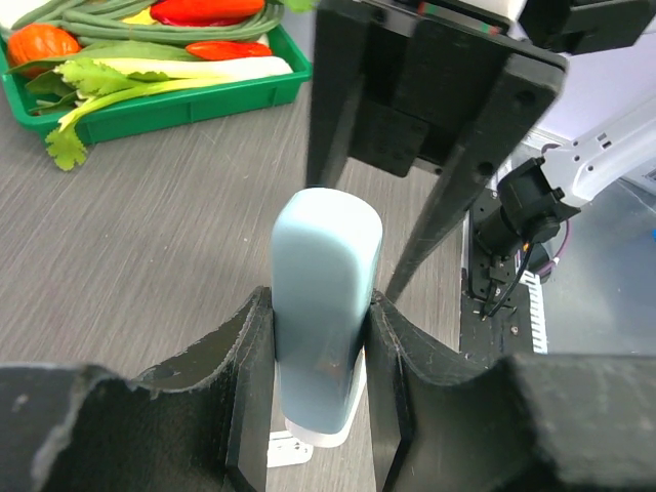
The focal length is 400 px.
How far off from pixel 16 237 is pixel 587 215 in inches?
32.38

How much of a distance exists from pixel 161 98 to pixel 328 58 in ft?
1.253

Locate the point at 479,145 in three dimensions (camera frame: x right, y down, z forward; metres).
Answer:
(0.062, -0.043, 0.166)

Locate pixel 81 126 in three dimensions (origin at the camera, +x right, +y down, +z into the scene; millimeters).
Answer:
(-282, -138, 454)

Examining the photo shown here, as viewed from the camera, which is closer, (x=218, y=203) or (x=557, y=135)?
(x=218, y=203)

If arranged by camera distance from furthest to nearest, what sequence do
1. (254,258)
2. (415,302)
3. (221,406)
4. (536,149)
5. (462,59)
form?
(536,149)
(415,302)
(254,258)
(462,59)
(221,406)

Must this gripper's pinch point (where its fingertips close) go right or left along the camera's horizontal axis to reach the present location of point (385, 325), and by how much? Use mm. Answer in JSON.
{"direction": "right", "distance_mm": 18}

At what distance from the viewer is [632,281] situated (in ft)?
2.099

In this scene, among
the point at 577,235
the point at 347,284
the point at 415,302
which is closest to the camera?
the point at 347,284

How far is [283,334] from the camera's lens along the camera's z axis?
132mm

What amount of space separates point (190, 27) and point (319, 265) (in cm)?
55.3

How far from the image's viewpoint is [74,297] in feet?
1.324

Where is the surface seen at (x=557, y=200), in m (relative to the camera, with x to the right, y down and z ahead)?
(0.258, -0.054, 0.452)

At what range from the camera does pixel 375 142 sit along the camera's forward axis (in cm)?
22.0

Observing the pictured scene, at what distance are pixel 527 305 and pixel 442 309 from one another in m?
0.134

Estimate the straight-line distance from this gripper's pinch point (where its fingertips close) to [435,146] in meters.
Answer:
0.101

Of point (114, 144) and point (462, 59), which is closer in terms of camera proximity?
point (462, 59)

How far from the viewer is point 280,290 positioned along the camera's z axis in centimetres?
12.0

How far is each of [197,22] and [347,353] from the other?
1.881 feet

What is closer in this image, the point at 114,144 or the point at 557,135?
the point at 114,144

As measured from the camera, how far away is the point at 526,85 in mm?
145

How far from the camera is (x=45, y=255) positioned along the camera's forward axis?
0.416 metres

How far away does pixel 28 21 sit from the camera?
18.55 inches

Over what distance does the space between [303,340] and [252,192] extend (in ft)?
1.370

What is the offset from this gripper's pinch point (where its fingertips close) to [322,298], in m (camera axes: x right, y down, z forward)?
(0.001, -0.004, -0.032)

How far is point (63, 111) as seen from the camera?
44.0cm

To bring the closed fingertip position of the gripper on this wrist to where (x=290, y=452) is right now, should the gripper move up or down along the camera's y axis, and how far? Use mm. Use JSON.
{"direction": "down", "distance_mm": 175}
